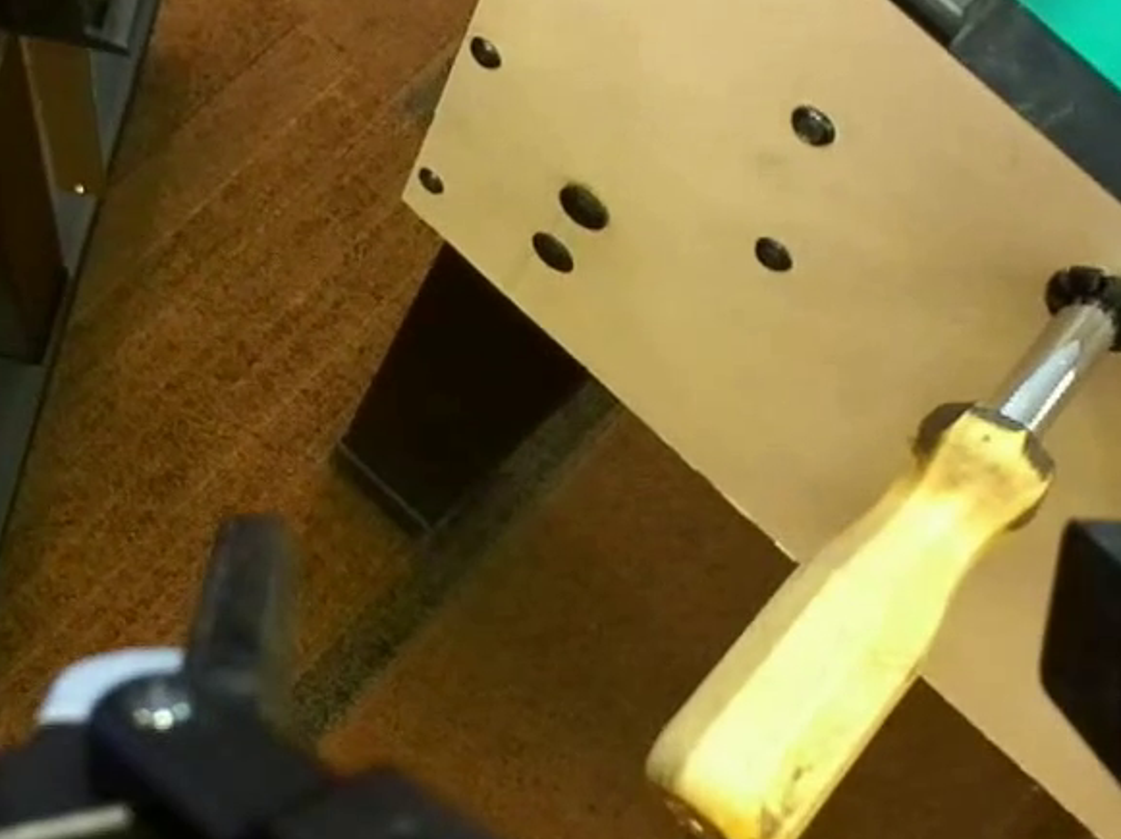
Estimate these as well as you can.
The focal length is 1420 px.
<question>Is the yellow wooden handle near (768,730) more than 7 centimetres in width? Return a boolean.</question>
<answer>False</answer>
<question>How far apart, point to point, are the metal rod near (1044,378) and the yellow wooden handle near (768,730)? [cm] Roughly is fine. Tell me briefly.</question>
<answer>About 12 centimetres.</answer>
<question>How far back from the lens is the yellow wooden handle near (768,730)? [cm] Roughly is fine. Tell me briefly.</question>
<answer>I'd estimate 31 centimetres.</answer>
